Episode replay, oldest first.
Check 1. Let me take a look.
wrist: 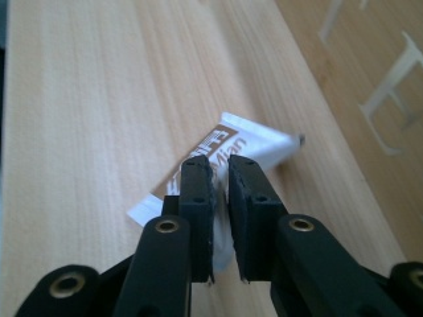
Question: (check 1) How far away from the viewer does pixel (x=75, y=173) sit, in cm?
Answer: 13.2 cm

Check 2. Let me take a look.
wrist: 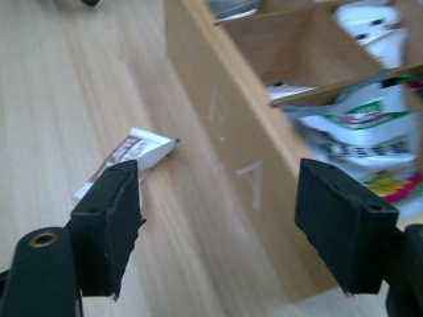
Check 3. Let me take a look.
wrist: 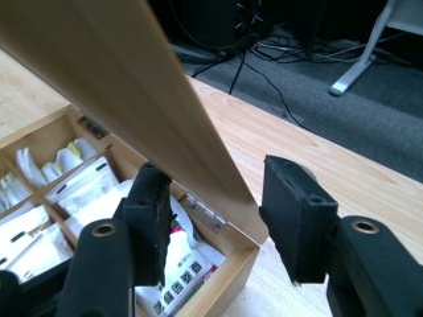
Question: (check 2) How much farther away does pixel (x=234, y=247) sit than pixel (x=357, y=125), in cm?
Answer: 2.7 cm

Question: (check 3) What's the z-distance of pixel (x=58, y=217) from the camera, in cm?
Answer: 20.7 cm

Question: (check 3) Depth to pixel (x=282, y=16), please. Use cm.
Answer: 188.3 cm

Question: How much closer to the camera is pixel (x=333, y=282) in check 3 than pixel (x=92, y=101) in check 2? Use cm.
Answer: 15.8 cm

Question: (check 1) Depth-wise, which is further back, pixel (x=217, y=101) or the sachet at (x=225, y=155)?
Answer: Pixel (x=217, y=101)

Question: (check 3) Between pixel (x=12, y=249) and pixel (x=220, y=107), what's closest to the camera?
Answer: Pixel (x=12, y=249)

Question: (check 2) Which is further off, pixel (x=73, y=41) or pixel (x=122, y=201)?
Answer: Pixel (x=73, y=41)

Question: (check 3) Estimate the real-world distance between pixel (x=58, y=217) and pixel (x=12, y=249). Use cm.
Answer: 3.5 cm

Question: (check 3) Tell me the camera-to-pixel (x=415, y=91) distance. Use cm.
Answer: 162.0 cm

